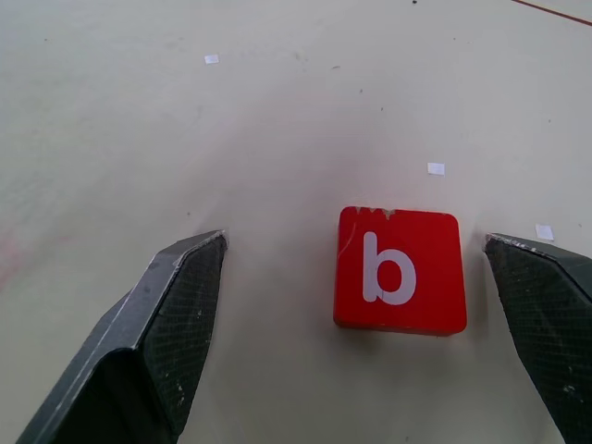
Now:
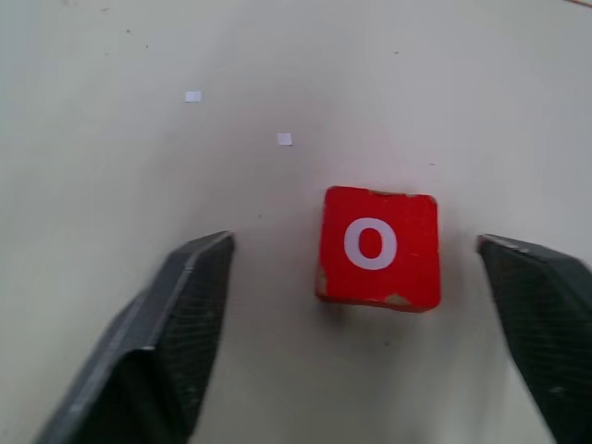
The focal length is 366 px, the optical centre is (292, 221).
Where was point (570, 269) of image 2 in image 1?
on the gripper
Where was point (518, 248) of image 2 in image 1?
on the gripper
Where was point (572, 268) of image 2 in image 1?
on the gripper
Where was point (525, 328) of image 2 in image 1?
on the gripper
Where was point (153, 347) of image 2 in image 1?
on the gripper
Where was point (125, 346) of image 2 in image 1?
on the gripper
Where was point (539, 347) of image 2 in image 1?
on the gripper
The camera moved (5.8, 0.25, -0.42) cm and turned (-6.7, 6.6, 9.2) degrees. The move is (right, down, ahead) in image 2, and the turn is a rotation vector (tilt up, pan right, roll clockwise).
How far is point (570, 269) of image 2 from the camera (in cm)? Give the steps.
Match in image 1: it moves with the camera, so can't triangulate
Estimated depth ≈ 6.8 cm
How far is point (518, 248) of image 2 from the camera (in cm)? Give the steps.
Match in image 1: it moves with the camera, so can't triangulate
Estimated depth ≈ 8.1 cm
